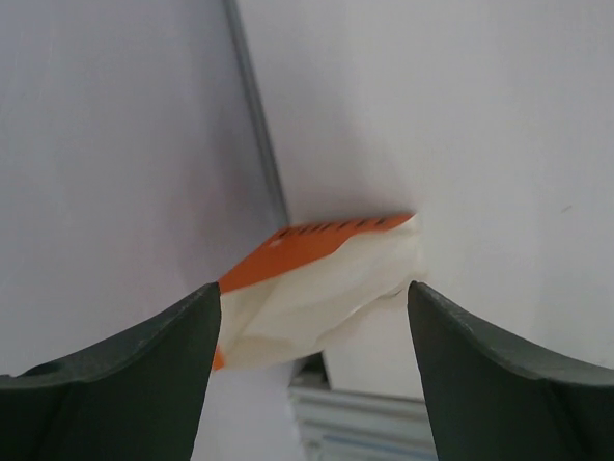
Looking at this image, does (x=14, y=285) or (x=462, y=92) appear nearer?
(x=14, y=285)

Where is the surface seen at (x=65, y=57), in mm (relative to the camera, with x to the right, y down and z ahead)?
(-149, -107, 256)

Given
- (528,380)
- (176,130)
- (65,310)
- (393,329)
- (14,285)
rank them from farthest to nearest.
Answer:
(393,329)
(176,130)
(65,310)
(14,285)
(528,380)

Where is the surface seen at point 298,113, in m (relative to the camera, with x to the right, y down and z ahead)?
(-0.007, -0.095, 0.335)

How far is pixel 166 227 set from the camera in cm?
31.3

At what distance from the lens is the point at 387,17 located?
280 millimetres

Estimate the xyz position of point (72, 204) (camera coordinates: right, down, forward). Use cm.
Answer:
(-14.6, -1.6, 25.4)

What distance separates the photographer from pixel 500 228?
287 millimetres

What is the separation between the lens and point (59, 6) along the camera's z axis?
25.5cm

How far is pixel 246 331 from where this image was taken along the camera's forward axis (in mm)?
277

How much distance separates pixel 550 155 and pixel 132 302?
0.981ft

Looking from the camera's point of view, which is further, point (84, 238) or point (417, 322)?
point (84, 238)

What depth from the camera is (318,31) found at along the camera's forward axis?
0.305 meters

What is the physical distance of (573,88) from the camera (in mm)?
242

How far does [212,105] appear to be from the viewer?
35.8 cm

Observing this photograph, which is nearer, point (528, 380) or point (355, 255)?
point (528, 380)

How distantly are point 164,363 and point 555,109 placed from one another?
0.878 ft

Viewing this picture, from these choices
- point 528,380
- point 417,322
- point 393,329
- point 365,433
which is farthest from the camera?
point 365,433

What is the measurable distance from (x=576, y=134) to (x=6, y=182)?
1.100ft

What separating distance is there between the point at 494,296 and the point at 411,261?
0.224ft

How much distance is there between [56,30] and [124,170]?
0.297 feet

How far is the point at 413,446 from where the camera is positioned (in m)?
0.382

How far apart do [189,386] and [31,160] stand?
196mm
